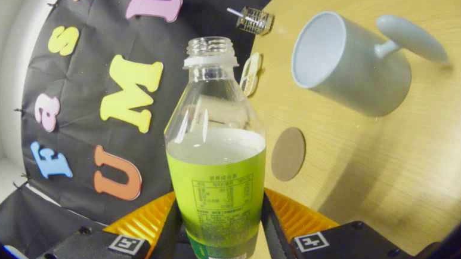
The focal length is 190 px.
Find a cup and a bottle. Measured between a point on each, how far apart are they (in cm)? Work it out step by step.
Cup: pixel (340, 68), depth ≈ 10.0 cm
Bottle: pixel (215, 130), depth ≈ 9.9 cm
Difference in the image plane ≈ 8.8 cm
Depth difference = 10.0 − 9.9 = 0.1 cm
Straight-line distance = √(difference in the image plane² + depth difference²) = √(8.8² + 0.1²) = 8.8 cm
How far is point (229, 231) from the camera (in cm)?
10.0
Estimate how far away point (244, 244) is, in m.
0.106
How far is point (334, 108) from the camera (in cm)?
22.9
